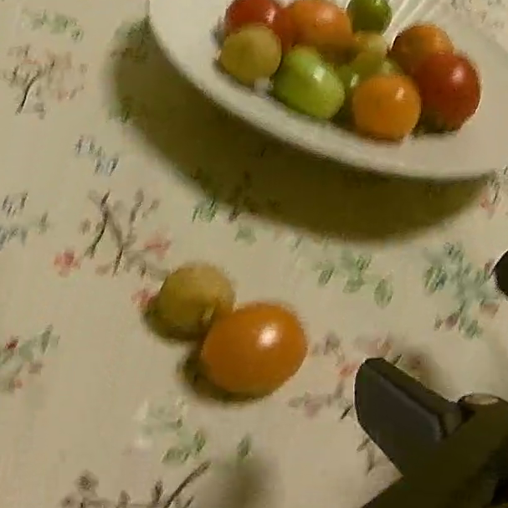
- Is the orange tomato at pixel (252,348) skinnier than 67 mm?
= Yes
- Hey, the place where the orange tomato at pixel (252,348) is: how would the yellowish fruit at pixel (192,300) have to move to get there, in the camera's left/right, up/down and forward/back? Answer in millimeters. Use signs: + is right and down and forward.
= [18, 14, -15]
